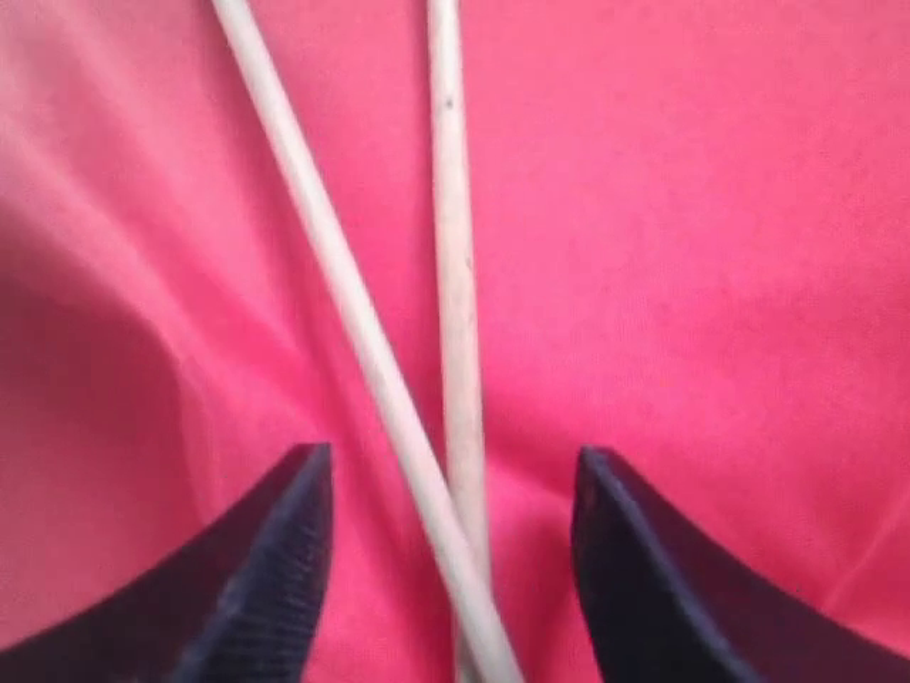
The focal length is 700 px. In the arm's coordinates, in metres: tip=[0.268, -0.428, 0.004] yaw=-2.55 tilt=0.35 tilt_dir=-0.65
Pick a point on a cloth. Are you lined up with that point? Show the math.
Cloth: at (690, 170)
Spot straight below the gripper: (462, 493)
Error right in the image ≈ 0.040 m
Error up in the image ≈ 0.058 m
Image right, in the arm's axes = (cos(yaw), sin(yaw)) = (cos(-2.55), sin(-2.55)) = (-0.830, -0.558)
Image up, in the arm's axes = (-sin(yaw), cos(yaw)) = (0.558, -0.830)
Move = error right · image right + error up · image up = 0.040 · (-0.830, -0.558) + 0.058 · (0.558, -0.830) = (-0.001, -0.070) m
Goal = tip + move = (0.268, -0.428) + (-0.001, -0.070) = (0.267, -0.498) m
Length of the move = √((-0.001)² + (-0.070)²) = 0.070 m
Lined up (within 0.02 m)? 0.070 ≥ 0.02, so no
